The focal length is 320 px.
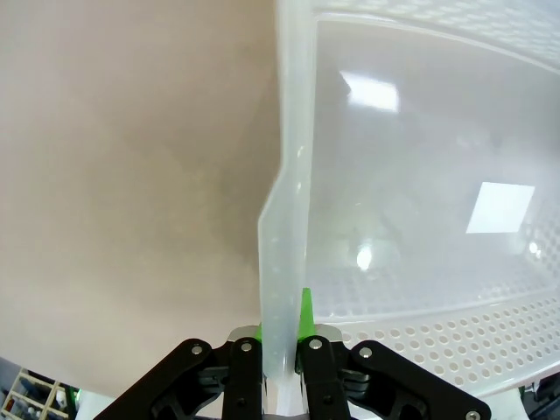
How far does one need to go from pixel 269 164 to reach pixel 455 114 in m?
0.099

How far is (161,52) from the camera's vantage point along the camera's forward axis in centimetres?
12.7

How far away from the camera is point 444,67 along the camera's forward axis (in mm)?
127

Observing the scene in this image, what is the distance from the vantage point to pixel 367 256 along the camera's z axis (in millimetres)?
183

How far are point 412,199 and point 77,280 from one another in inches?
9.33

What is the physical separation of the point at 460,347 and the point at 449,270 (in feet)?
0.188

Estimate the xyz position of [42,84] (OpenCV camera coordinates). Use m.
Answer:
(-0.132, -0.072, 0.130)

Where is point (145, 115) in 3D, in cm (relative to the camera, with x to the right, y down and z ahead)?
(-6.7, -4.9, 14.3)

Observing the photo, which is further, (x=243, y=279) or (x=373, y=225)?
(x=243, y=279)

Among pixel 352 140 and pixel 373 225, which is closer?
pixel 352 140

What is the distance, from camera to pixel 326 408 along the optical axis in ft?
0.234

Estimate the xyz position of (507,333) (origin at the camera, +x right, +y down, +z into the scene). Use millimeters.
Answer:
(174, 91, 185)

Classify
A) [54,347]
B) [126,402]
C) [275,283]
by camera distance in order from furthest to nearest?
[54,347] > [275,283] > [126,402]

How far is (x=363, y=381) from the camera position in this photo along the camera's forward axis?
0.295ft

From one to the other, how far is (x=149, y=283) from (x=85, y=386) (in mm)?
253

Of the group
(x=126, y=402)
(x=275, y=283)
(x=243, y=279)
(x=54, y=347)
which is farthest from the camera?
(x=54, y=347)

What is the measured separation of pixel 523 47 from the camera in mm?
115

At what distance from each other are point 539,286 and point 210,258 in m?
0.279

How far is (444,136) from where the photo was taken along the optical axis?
145 mm

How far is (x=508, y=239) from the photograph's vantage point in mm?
180

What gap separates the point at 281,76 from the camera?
0.132m

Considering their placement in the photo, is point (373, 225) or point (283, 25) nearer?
point (283, 25)

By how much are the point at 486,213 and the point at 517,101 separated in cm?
7.1
